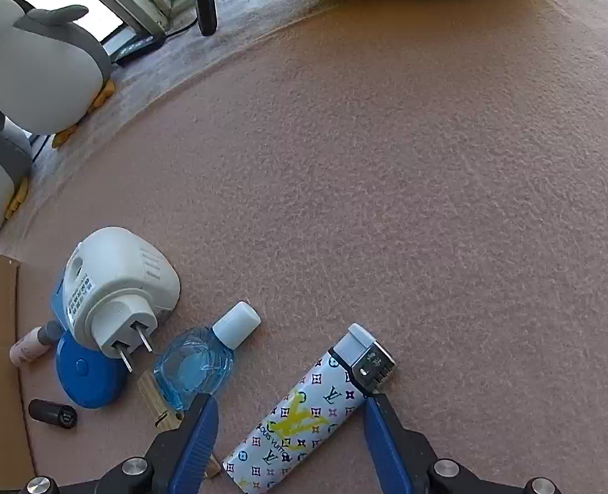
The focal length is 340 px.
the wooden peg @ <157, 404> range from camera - 13.5 centimetres
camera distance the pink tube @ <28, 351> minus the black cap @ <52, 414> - 2.8 centimetres
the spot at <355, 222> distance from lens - 14.5 centimetres
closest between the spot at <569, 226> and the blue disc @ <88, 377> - the spot at <569, 226>
